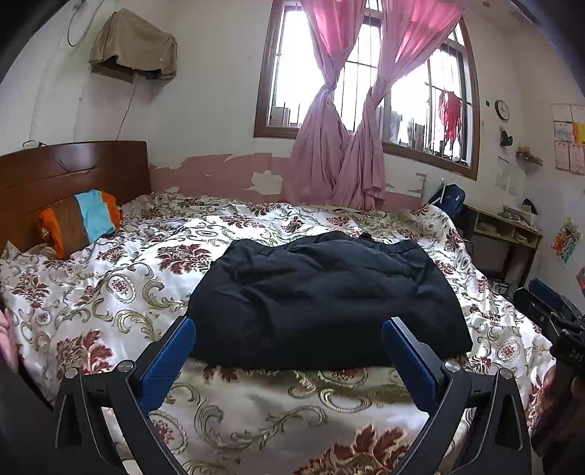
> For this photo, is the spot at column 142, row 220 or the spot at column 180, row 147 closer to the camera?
The nearer one is the spot at column 142, row 220.
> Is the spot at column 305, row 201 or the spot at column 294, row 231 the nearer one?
Looks like the spot at column 294, row 231.
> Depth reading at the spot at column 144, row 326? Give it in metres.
About 0.35 metres from the camera.
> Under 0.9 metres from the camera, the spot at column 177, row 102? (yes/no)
no
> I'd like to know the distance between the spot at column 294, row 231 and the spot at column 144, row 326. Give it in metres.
Around 0.78 metres, point to point.
